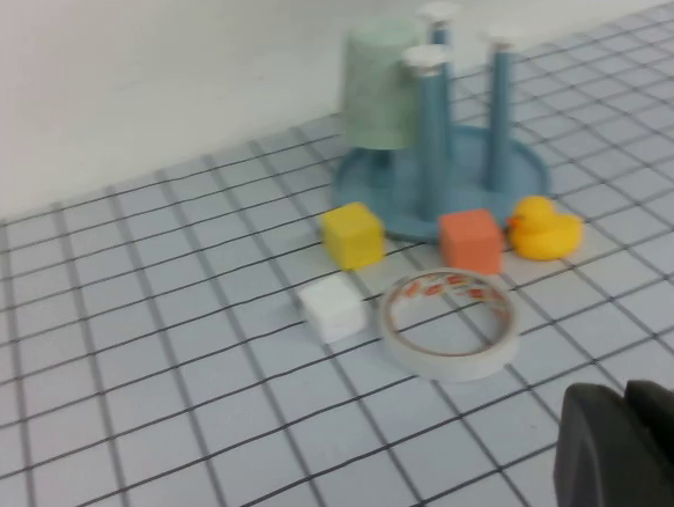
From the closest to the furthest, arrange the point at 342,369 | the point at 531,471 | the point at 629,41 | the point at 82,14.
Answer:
the point at 531,471, the point at 342,369, the point at 82,14, the point at 629,41

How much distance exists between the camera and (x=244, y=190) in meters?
0.591

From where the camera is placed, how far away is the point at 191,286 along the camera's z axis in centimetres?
49.2

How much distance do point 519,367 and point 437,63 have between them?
0.633ft

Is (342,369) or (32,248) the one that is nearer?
(342,369)

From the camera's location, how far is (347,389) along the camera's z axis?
0.404 metres

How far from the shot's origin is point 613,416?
9.7cm

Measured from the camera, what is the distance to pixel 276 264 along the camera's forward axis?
50.6 cm

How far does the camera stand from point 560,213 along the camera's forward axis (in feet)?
1.725

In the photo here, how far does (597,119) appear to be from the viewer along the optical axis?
64.0 centimetres

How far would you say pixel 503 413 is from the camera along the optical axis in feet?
1.248

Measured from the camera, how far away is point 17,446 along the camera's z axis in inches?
15.39

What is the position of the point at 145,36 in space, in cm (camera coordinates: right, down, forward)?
(-15.1, -17.1, 56.1)

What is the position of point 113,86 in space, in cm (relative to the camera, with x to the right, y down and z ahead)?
(-17.9, -13.4, 57.0)

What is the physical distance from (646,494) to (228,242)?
1.543ft

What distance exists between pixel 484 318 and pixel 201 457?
0.618 ft

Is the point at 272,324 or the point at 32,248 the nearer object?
the point at 272,324

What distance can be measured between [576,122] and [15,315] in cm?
48.9

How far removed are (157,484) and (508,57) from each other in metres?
0.337

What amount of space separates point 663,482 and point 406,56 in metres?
0.396

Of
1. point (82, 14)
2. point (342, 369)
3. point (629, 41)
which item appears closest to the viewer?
point (342, 369)

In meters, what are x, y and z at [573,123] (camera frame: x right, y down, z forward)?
(0.216, -0.119, 0.640)

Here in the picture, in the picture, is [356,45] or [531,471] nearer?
[531,471]
